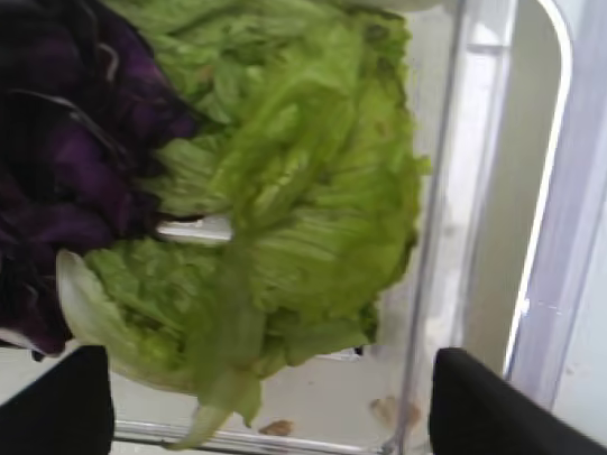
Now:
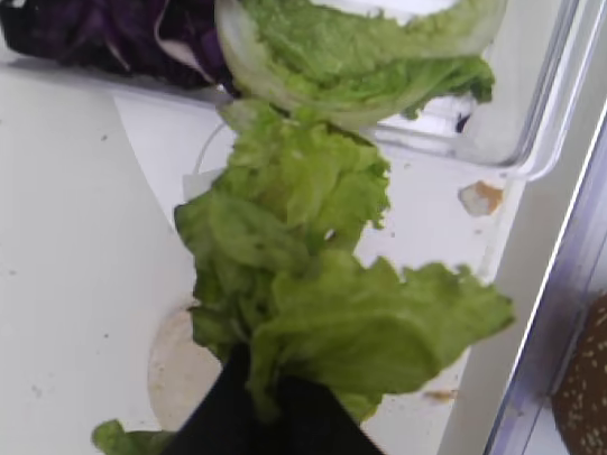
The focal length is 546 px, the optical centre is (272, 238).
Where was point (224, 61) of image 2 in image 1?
[68, 327]
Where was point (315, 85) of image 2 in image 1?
[174, 346]
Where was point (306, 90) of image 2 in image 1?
[163, 355]
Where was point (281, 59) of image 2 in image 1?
[136, 316]
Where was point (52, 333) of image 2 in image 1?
out of view
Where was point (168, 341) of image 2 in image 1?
out of view
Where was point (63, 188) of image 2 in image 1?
out of view
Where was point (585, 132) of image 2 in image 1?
[504, 332]
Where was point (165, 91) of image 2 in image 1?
hidden
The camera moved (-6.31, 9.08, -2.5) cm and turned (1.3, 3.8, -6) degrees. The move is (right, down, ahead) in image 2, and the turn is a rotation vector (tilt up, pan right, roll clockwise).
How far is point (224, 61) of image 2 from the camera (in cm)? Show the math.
Match in image 1: (68, 327)
Lens distortion: small
Without the rotation = (68, 327) rotated by (-1.3, -3.8, 6) degrees = (16, 318)
Shift in y = 318 - 61 = 257 px
Pixels from centre = 318 - 238 = 80 px
Depth = (focal length * move down - pixels from centre * move ahead) / shift = (546 * 9.08 - 80 * (-2.5)) / 257 = (4957.68 - (-200)) / 257 = 5157.68 / 257 = 20.1 cm
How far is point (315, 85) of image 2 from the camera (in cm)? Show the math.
Match in image 1: (174, 346)
Lens distortion: small
Without the rotation = (174, 346) rotated by (-1.3, -3.8, 6) degrees = (124, 348)
Shift in y = 348 - 85 = 263 px
Pixels from centre = 348 - 238 = 110 px
Depth = (focal length * move down - pixels from centre * move ahead) / shift = (546 * 9.08 - 110 * (-2.5)) / 263 = (4957.68 - (-275)) / 263 = 5232.68 / 263 = 19.9 cm
